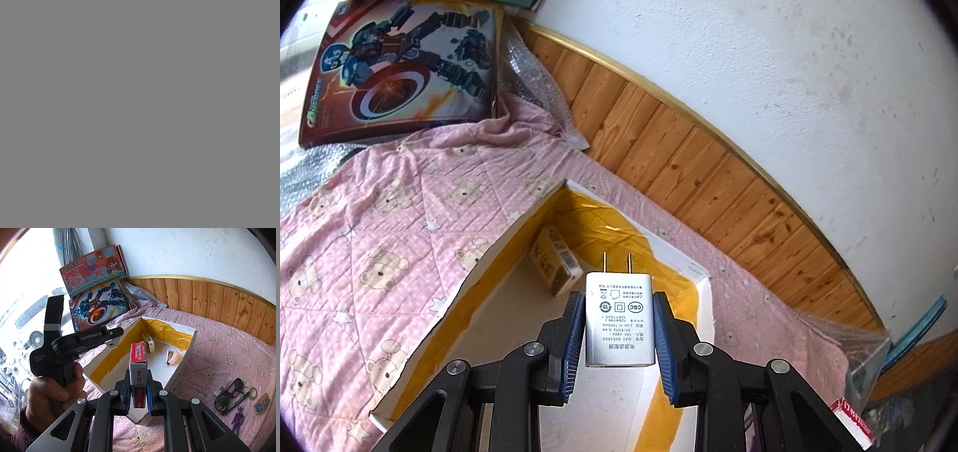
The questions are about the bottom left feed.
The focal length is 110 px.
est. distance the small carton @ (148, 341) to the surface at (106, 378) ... 211 millimetres
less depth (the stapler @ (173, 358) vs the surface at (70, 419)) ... the surface at (70, 419)
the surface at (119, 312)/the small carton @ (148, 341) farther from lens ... the surface at (119, 312)
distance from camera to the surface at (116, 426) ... 243 millimetres
